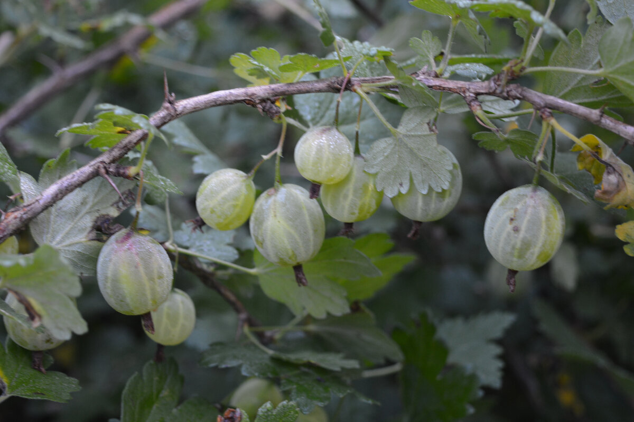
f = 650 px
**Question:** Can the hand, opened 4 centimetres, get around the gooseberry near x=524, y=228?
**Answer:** Yes

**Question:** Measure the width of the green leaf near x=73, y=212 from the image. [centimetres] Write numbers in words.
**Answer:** Three centimetres

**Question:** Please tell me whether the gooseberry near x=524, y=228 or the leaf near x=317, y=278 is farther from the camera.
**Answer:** The leaf

